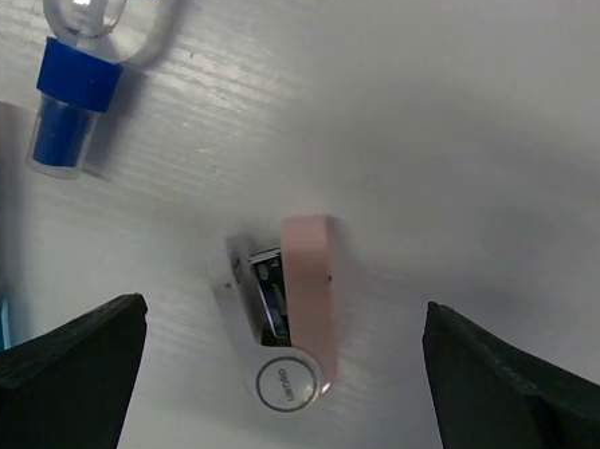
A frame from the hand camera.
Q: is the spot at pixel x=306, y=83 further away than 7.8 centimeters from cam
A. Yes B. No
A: A
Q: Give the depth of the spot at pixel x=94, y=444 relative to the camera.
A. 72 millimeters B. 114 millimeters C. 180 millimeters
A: B
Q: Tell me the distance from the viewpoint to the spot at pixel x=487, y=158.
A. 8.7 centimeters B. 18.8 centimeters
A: B
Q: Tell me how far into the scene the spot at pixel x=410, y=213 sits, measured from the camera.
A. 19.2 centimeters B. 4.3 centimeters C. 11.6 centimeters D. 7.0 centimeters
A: A
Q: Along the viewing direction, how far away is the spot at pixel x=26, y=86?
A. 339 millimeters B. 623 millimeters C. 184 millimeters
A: C
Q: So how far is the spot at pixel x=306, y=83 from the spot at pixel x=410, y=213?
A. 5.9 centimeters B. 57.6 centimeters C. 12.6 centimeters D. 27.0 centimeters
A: A
